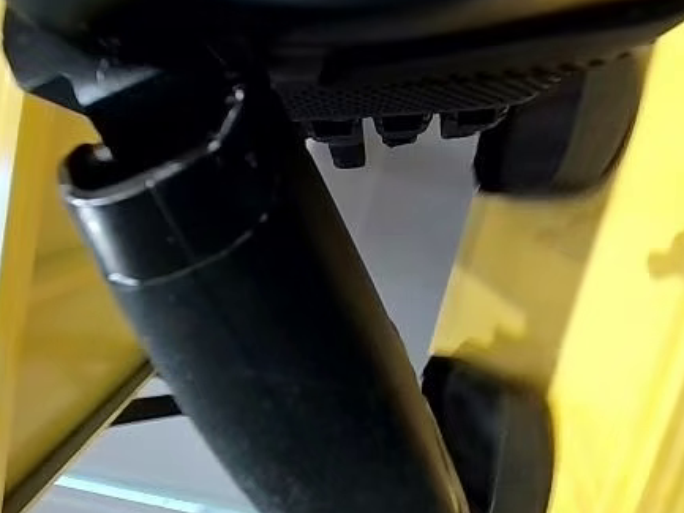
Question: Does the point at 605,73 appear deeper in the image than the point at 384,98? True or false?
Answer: true

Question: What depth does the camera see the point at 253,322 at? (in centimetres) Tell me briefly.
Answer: Estimated at 6 cm.

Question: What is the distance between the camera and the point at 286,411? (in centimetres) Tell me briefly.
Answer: About 6 cm.

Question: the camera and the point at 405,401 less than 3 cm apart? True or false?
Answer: false

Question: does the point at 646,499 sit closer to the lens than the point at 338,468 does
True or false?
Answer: false

